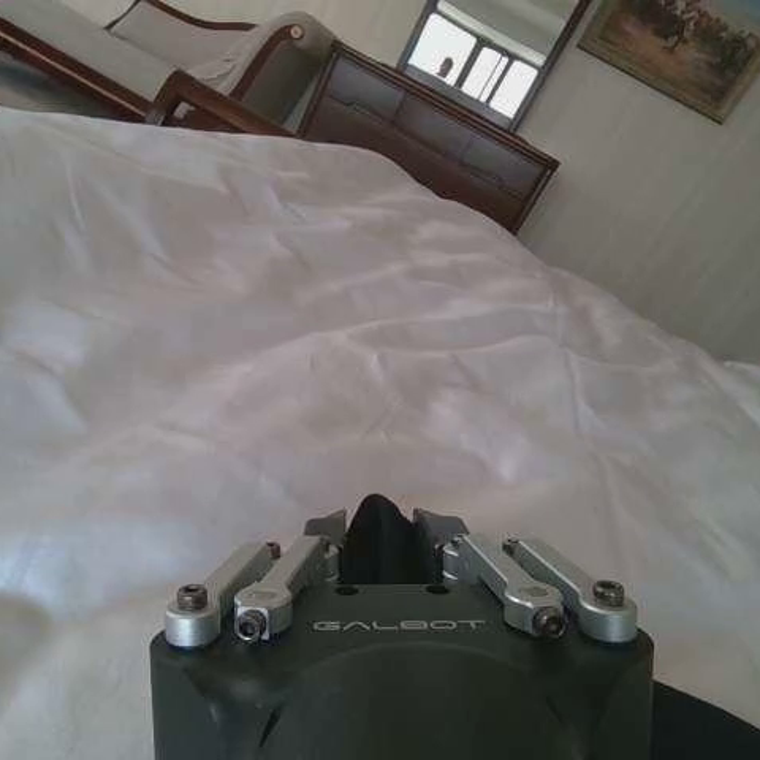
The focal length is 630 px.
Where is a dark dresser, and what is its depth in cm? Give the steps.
Pixel: (369, 106)
Edges: (317, 87), (538, 198)
Apparent span = √((538 − 317)² + (198 − 87)²) = 247 px
Physical span ≈ 113.2 cm
Depth = focal length × physical span / apparent span = 630 × 113.2 / 247 = 288.7 cm
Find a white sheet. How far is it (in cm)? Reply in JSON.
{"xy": [133, 349], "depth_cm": 27.4}
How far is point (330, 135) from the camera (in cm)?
291.7
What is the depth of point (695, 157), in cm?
306.2
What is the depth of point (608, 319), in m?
1.052
